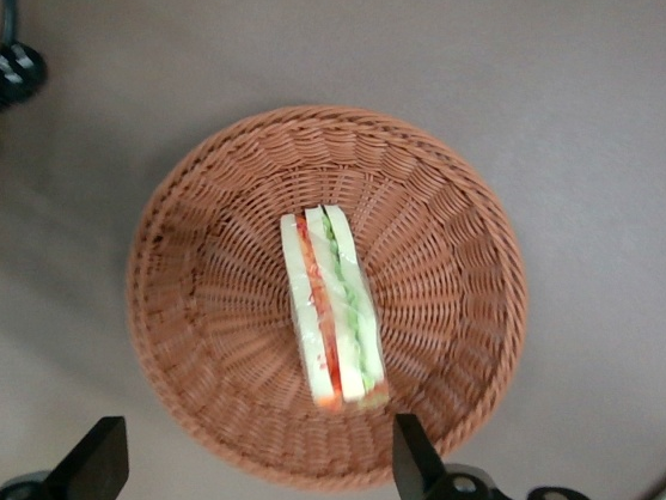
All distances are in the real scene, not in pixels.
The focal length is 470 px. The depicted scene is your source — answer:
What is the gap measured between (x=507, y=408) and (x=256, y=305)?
235 mm

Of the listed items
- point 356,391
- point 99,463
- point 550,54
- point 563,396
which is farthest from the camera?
point 563,396

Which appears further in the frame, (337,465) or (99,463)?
(337,465)

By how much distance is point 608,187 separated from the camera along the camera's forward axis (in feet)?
1.176

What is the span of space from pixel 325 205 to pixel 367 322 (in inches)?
4.47

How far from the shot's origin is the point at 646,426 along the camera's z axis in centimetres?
39.7

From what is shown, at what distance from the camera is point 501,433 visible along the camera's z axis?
16.06 inches

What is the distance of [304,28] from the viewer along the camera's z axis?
1.144ft

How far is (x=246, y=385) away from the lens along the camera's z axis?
39.6cm

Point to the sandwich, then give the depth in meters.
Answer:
[331, 308], 0.291 meters

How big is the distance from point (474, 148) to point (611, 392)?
23.8 centimetres

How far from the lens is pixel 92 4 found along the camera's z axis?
355mm

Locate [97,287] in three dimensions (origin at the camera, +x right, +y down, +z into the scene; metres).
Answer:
(-0.210, 0.034, 0.404)

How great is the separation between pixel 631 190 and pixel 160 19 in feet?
1.247

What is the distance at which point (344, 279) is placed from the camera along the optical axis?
1.003 feet

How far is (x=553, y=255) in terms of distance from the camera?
1.220 feet

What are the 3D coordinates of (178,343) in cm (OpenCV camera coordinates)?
(-12.7, 7.7, 37.5)

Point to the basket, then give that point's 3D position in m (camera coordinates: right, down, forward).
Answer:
(213, 369), at (-0.103, 0.103, 0.393)

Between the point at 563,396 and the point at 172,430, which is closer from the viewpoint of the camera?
the point at 563,396
